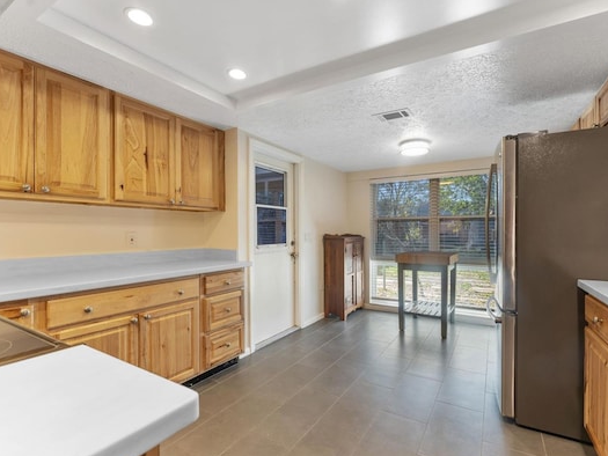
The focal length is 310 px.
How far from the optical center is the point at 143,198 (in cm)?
250

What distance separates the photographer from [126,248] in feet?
8.79

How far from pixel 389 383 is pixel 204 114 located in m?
2.70

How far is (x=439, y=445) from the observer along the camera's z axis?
173 cm

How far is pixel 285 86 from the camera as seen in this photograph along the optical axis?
2.34 m

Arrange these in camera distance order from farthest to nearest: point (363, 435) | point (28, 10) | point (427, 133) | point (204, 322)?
point (427, 133)
point (204, 322)
point (363, 435)
point (28, 10)

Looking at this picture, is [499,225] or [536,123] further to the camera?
[536,123]

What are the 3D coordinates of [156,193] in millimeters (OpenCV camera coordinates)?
(-1169, -272, 2596)

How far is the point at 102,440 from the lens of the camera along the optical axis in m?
0.43

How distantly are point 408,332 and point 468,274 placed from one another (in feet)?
4.36

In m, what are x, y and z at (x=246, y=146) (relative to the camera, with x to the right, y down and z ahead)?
(-0.57, -0.81, 3.18)

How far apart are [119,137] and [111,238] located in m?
0.80

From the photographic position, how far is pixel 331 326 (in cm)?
393

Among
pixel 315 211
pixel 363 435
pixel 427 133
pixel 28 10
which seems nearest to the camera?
pixel 28 10

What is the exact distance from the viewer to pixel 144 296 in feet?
7.15

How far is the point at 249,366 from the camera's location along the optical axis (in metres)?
2.85

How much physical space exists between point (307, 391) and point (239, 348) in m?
0.82

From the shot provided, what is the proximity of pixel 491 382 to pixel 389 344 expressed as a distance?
106 cm

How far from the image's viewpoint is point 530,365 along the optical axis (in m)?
1.82

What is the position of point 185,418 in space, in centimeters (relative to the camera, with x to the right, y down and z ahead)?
(-20, 32, 53)

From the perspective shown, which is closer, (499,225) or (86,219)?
(499,225)

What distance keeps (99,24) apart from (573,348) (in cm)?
320

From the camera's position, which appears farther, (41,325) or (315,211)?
(315,211)
